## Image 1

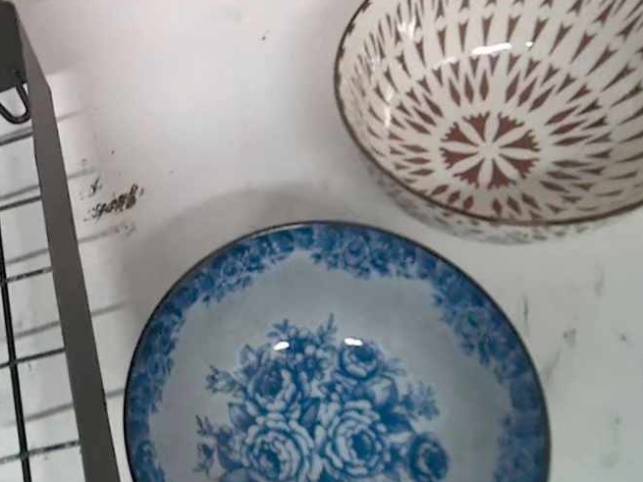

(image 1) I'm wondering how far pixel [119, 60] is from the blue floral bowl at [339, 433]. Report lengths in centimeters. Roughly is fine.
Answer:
about 21cm
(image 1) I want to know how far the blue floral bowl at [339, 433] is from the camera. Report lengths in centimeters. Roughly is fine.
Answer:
about 25cm
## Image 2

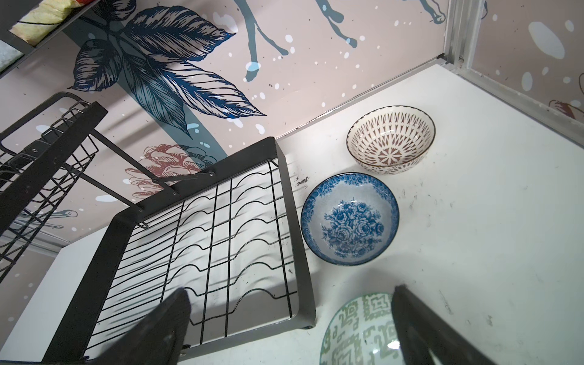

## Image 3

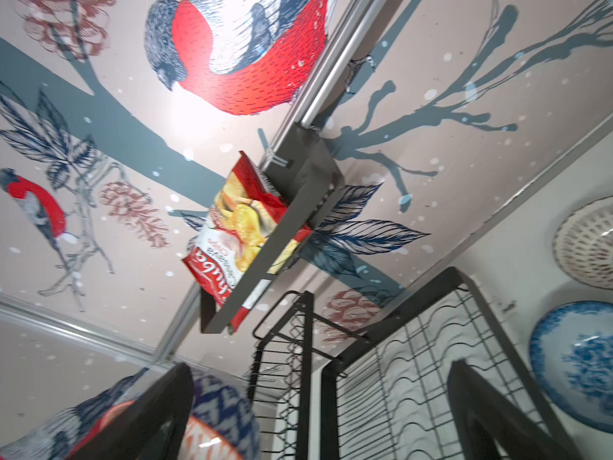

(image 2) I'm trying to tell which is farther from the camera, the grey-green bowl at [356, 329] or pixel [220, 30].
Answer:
pixel [220, 30]
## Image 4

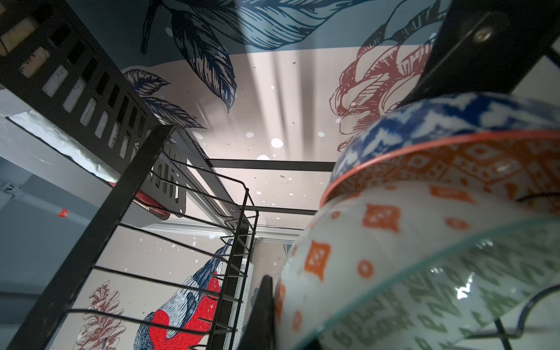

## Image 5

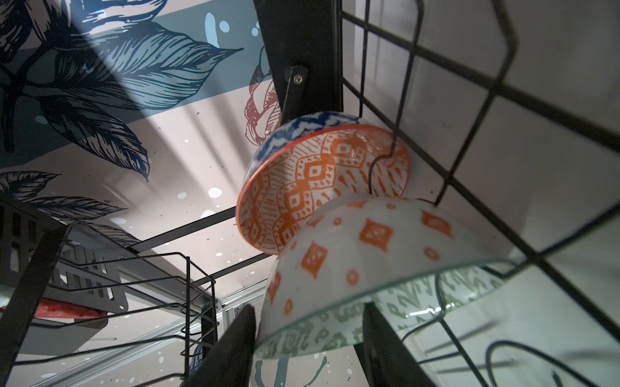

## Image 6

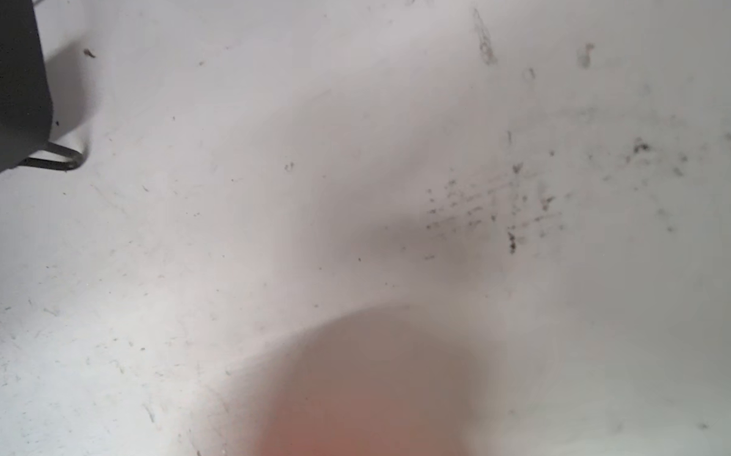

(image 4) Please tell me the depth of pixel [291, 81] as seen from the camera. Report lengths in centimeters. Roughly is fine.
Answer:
about 26cm
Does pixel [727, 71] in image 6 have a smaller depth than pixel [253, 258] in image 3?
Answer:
yes
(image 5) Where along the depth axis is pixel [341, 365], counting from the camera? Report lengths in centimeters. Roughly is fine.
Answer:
about 56cm
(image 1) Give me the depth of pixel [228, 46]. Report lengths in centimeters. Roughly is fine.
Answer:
about 34cm
